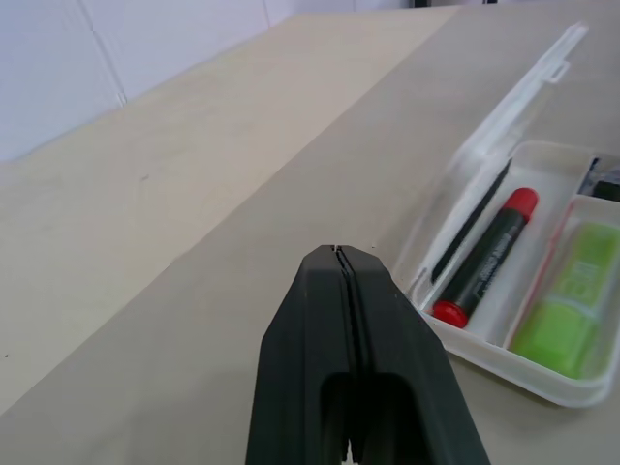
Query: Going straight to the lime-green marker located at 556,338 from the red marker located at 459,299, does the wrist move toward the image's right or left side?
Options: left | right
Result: right
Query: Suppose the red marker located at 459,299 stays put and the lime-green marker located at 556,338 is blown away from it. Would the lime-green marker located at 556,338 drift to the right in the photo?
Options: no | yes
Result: yes
